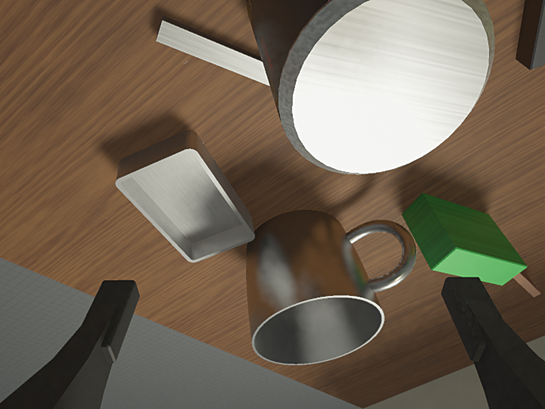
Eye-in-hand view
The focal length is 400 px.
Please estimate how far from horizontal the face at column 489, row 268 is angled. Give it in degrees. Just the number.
0

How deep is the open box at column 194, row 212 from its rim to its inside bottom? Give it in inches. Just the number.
0.7

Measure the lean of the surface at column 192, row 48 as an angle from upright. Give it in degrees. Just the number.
90

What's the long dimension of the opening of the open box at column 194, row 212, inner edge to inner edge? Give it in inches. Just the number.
3.6

